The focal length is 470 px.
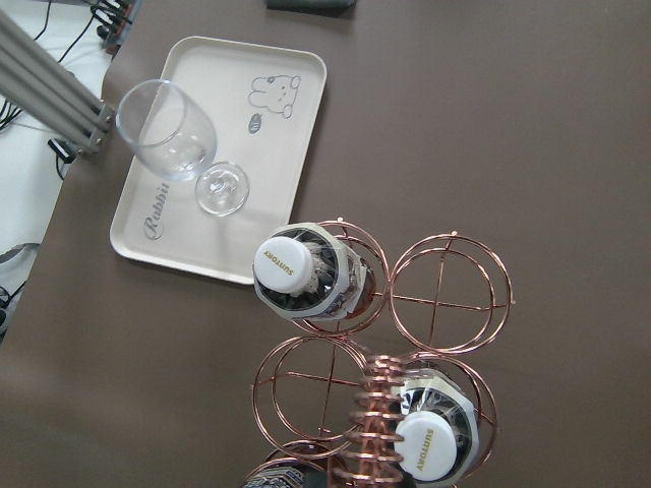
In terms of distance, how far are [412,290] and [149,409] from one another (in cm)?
33.7

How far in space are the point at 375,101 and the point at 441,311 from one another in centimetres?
27.6

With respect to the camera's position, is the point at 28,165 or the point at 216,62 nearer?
the point at 216,62

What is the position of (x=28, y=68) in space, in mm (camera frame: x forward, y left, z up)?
(500, 315, 189)

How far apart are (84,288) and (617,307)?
2.057 ft

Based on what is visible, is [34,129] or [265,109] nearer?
[265,109]

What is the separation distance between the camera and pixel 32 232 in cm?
72.6

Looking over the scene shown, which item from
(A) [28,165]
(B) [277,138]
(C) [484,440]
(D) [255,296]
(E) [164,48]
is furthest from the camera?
(A) [28,165]

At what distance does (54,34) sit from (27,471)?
2.332ft

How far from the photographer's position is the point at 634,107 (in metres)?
0.56

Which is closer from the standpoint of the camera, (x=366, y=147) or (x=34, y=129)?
(x=366, y=147)

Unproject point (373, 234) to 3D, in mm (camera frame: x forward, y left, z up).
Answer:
(567, -57, 15)

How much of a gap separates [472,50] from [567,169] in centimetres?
19.2

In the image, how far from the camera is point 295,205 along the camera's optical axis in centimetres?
58.6

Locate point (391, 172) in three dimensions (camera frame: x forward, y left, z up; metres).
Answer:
(0.581, -0.080, 0.091)

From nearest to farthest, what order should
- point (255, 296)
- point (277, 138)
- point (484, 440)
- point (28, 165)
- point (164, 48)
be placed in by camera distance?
1. point (484, 440)
2. point (255, 296)
3. point (277, 138)
4. point (164, 48)
5. point (28, 165)

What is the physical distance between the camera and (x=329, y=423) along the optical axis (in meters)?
0.53

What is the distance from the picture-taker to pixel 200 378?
553 mm

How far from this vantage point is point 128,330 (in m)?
0.57

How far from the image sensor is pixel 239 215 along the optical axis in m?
0.59

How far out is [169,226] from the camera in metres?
0.60

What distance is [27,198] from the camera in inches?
29.20

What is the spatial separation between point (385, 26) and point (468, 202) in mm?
262
